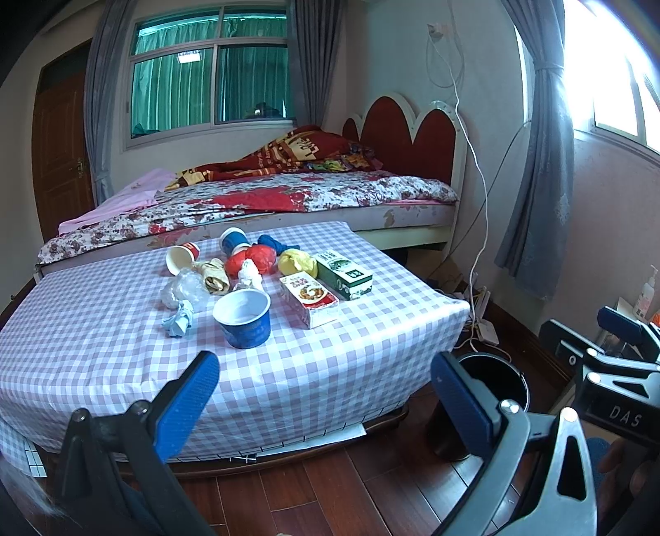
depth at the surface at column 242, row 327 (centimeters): 30.2
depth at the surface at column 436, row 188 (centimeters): 103.4
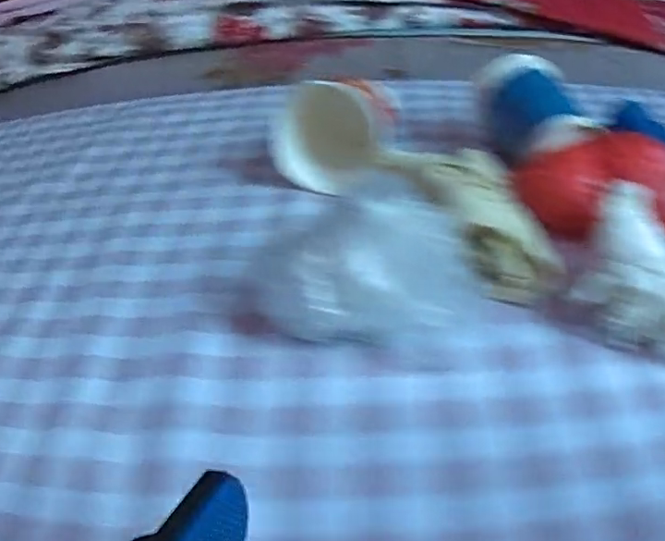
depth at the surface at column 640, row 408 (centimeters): 19.7
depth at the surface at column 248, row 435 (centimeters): 21.1
